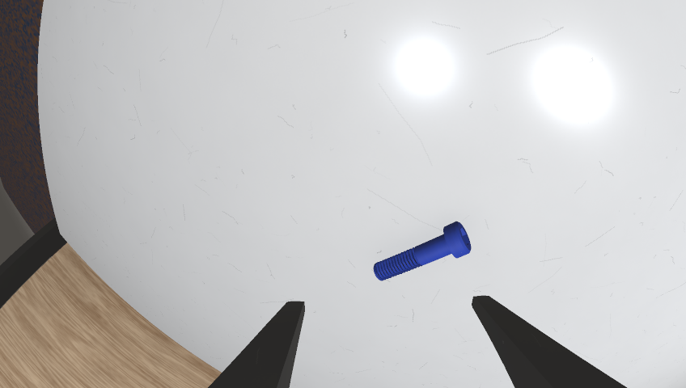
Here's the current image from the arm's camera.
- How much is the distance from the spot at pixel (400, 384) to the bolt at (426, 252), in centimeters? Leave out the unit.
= 21.1
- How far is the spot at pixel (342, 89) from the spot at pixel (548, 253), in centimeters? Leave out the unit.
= 15.2
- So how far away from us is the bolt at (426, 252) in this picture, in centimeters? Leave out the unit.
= 15.2
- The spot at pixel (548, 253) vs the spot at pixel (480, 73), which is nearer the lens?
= spot at pixel (480, 73)
